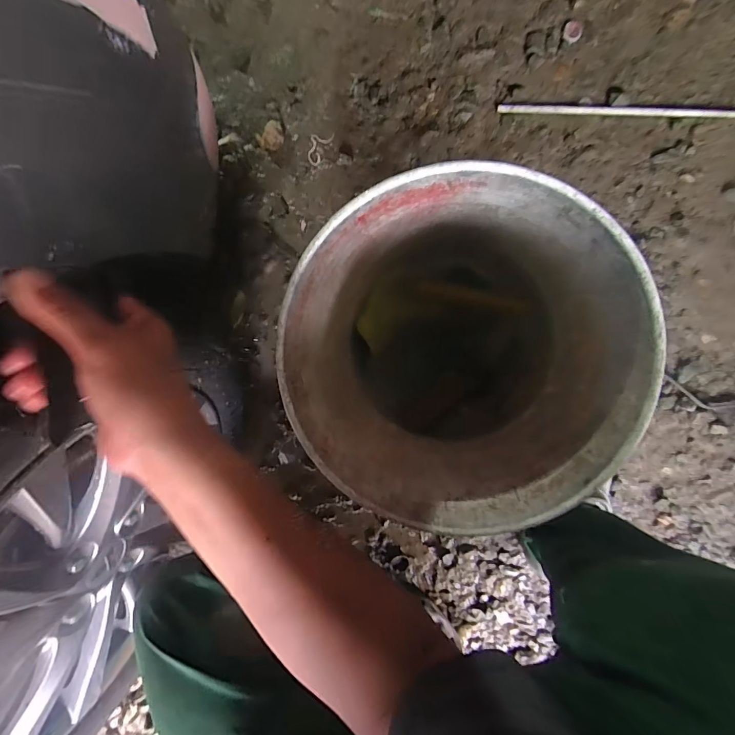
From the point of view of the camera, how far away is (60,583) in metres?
0.366

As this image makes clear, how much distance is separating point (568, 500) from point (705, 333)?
0.465m

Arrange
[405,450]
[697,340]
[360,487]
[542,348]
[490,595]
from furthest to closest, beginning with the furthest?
[490,595] > [697,340] > [542,348] > [405,450] > [360,487]

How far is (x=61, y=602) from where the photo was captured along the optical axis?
0.392m

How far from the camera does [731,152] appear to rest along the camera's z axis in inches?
21.79

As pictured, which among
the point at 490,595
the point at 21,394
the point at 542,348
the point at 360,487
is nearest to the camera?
the point at 21,394

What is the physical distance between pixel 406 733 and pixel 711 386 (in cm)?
64.4

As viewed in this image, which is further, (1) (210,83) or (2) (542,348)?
(1) (210,83)

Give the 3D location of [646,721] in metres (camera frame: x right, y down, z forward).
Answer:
(0.149, 0.190, 0.217)

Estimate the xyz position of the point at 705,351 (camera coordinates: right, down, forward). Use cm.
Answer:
(50.2, -2.3, 60.1)

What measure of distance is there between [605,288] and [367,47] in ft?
1.716

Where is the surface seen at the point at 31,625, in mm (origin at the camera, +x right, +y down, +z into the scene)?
(-304, 233, 365)

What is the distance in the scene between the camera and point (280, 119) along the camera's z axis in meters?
0.630

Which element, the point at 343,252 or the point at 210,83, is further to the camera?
the point at 210,83

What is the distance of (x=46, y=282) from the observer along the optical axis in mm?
232

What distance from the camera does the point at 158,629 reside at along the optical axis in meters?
0.468

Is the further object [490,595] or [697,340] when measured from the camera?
[490,595]

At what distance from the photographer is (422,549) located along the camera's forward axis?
0.668 metres

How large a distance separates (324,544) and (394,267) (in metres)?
0.349

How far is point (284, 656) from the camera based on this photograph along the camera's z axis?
29.0 cm

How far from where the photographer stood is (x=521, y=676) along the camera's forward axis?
267 mm

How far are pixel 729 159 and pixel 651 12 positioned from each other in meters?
0.228

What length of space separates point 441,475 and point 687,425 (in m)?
0.449
